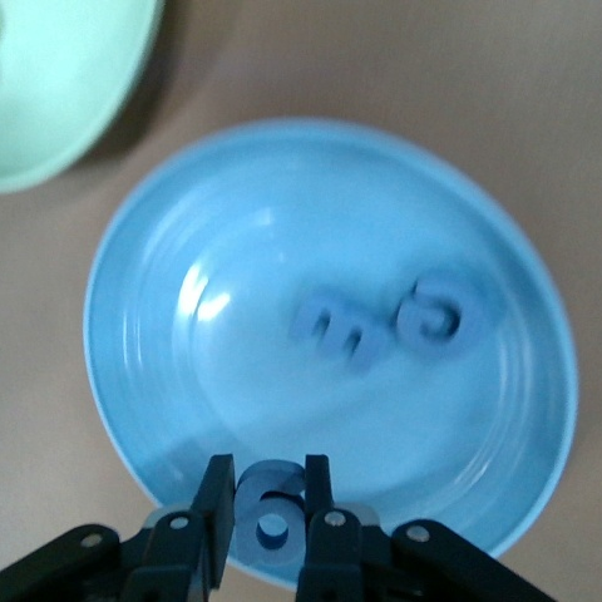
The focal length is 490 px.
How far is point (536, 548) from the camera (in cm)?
20.6
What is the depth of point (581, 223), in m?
0.170
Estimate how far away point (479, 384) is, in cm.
19.0
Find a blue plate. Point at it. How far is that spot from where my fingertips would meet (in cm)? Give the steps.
Where the fingertips would meet: pixel (269, 479), depth ~ 16.4 cm
Blue plate: pixel (275, 212), depth ~ 19.7 cm
Ahead = object depth - fingertip depth = 19.7 - 16.4 = 3.3 cm
Right of the fingertips ~ 0.0 cm
Down from the fingertips ~ -9.6 cm
Total distance = sqrt(ahead**2 + right**2 + down**2) = sqrt(3.3**2 + 0.0**2 + (-9.6)**2) = 10.2 cm
